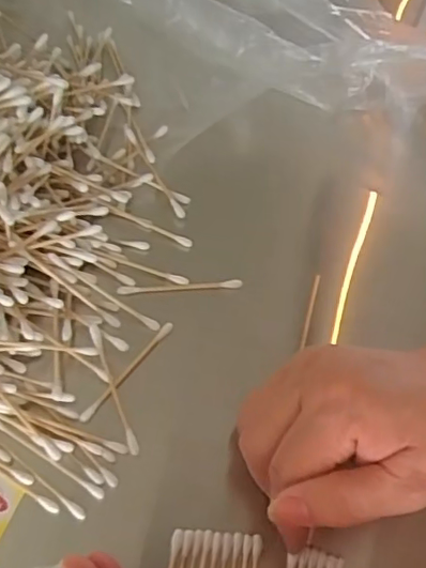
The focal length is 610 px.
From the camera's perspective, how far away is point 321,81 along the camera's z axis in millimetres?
424

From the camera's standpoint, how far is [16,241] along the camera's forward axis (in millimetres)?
321

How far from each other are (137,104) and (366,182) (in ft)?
0.59

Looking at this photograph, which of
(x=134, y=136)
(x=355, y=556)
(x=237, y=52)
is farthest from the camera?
(x=237, y=52)

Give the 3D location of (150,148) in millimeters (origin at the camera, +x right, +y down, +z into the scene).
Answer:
(-40, -85, 393)

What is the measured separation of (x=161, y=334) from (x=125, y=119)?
160 mm

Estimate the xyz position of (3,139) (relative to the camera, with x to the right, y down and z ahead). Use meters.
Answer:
(-0.111, -0.076, 0.330)

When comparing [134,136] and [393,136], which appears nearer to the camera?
[134,136]

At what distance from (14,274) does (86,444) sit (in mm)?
95

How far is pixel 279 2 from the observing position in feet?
1.48

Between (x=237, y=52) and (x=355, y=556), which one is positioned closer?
(x=355, y=556)

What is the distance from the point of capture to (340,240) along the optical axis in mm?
483

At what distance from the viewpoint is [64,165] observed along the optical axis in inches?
14.54

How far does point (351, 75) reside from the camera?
421mm

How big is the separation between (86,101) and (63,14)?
0.355 feet

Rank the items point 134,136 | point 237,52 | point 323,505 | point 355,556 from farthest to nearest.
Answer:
1. point 237,52
2. point 134,136
3. point 355,556
4. point 323,505

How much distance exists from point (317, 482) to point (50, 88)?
25.4 centimetres

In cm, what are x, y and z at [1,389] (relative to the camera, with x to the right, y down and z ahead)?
(-10.4, 5.3, 29.7)

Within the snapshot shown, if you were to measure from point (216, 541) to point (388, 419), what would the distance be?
0.336ft

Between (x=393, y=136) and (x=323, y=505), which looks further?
(x=393, y=136)

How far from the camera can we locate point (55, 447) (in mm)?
294

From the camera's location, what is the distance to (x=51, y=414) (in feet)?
0.99

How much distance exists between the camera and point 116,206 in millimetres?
369
